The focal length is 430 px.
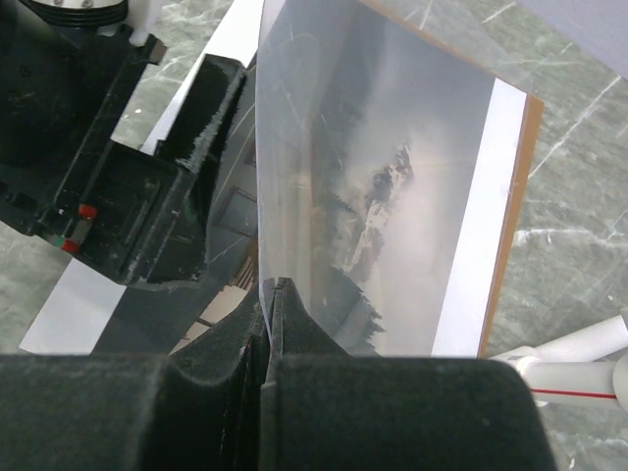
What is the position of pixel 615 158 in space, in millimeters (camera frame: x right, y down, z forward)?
(319, -82, 463)

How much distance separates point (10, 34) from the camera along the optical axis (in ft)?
0.43

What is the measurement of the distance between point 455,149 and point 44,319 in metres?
0.36

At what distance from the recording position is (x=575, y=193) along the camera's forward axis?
0.43 m

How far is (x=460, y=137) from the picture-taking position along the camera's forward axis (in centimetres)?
40.1

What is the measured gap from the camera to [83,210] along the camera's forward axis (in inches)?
6.42

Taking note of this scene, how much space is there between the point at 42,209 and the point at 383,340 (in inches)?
9.71

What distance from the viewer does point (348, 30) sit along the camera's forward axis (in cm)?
40.3

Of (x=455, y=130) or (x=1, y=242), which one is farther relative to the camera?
(x=455, y=130)

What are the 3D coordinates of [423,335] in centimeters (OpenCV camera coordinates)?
(8.5, 7.7, 33.6)

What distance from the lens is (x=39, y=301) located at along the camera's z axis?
10.59 inches

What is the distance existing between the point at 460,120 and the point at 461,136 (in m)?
0.02

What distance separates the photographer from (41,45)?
0.468 ft

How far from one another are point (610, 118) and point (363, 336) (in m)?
0.39

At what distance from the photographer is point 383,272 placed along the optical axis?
0.34 meters

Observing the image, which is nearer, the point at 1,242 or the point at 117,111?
the point at 117,111

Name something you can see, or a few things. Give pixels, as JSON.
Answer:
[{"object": "clear sheet", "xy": [310, 118]}]

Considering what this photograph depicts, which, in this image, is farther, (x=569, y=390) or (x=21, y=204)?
(x=569, y=390)
